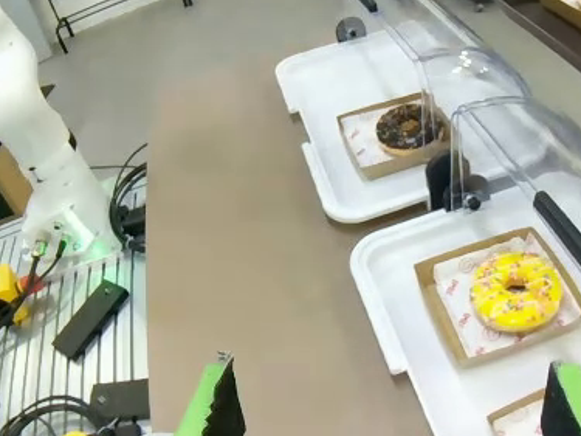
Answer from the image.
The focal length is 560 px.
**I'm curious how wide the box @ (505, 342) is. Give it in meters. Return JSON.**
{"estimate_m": 0.147}

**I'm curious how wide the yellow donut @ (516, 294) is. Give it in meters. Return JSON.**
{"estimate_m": 0.091}

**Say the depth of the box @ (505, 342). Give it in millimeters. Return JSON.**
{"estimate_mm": 535}

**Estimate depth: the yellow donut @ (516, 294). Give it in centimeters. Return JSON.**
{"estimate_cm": 54.0}

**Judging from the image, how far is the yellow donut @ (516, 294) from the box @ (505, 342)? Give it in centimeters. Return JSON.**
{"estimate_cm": 4.9}

